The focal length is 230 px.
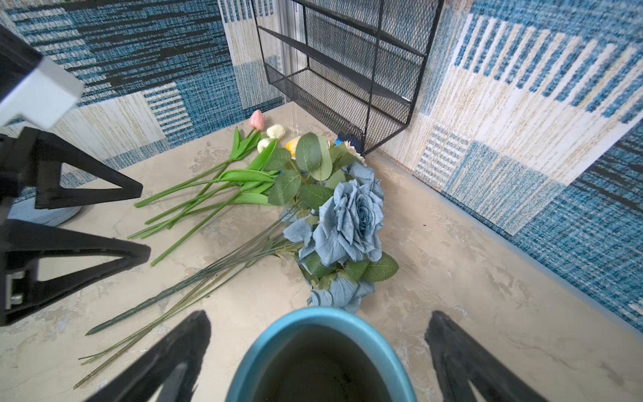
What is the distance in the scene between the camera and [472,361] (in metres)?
0.07

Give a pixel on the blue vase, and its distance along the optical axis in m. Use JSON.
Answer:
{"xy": [259, 360], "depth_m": 0.092}

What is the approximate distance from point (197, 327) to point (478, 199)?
18.33 inches

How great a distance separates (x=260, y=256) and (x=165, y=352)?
282 millimetres

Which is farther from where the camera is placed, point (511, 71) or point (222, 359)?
point (511, 71)

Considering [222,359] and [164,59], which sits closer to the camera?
[222,359]

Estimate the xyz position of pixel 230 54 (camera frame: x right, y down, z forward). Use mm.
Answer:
(-215, -331, 557)

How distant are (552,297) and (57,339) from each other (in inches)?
25.71

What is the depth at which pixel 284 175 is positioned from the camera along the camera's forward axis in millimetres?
268

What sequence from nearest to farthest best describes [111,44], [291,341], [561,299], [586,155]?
[291,341] → [586,155] → [561,299] → [111,44]

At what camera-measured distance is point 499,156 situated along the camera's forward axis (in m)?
0.35

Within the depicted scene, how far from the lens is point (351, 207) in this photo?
254mm

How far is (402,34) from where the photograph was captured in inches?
15.20

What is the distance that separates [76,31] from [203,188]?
1.052 feet

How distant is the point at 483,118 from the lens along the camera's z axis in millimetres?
349

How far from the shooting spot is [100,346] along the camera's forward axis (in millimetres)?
276

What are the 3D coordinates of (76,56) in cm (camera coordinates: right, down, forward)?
(-43.2, -23.7, 40.3)

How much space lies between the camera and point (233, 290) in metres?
0.32
